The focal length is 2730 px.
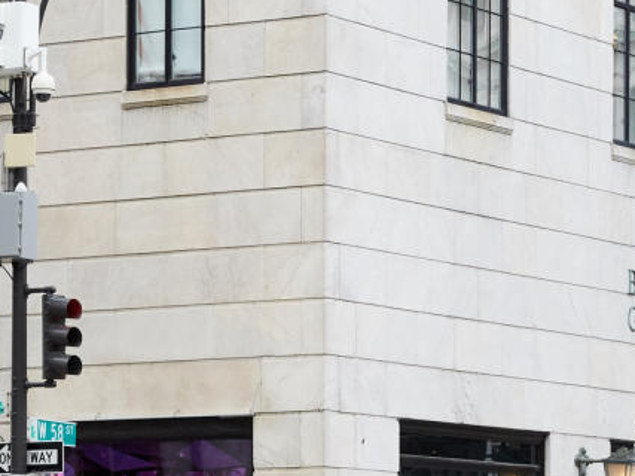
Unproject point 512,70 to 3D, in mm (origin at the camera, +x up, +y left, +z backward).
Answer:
(1935, -2250, -31914)

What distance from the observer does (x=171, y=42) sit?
29717 mm

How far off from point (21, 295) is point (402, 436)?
22.8ft

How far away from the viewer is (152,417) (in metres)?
29.4

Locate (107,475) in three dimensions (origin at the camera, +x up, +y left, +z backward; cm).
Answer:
(-261, 230, -2988)

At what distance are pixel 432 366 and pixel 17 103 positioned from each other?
7520 mm

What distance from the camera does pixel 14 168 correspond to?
2424 cm

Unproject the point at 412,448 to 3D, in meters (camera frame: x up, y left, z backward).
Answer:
(-2.32, -1.05, -30.12)

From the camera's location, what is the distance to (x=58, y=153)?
3012 cm

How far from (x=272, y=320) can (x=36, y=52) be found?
537 centimetres

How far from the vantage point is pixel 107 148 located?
2978cm

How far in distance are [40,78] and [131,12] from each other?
5.39 m

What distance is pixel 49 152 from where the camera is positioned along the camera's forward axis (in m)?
30.2

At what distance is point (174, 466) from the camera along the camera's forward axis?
29.4 metres

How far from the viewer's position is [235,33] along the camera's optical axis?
29219 mm

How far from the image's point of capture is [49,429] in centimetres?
2581
